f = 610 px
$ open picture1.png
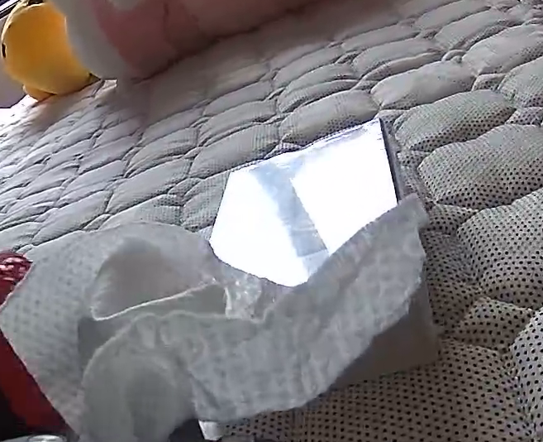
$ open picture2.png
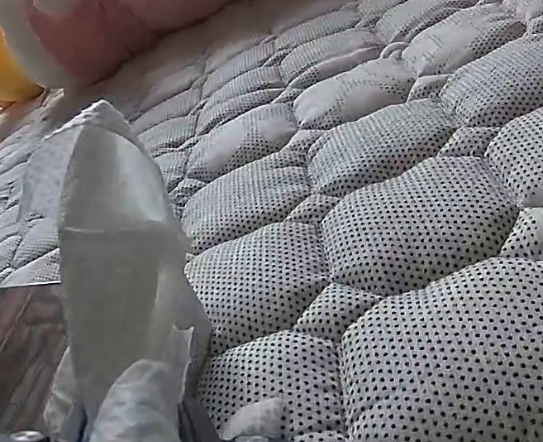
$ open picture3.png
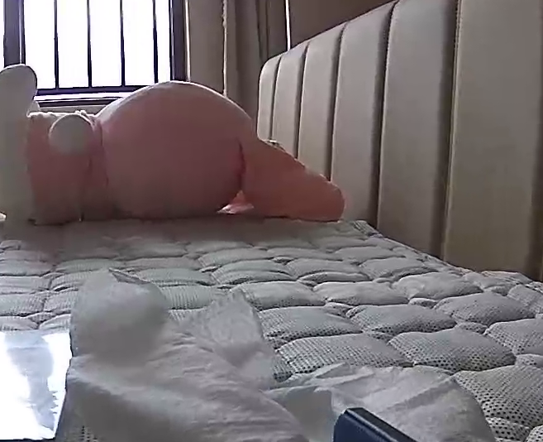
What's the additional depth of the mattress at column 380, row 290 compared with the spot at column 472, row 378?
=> 7.6 inches.
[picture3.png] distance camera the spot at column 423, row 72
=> 29.7 inches.
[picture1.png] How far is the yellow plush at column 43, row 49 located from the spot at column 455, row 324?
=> 38.9 inches.
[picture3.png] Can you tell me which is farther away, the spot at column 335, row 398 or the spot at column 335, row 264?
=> The spot at column 335, row 264.
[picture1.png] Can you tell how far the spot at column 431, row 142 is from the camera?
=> 13.0 inches.
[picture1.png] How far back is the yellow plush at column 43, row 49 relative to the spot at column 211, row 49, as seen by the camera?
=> 7.4 inches.
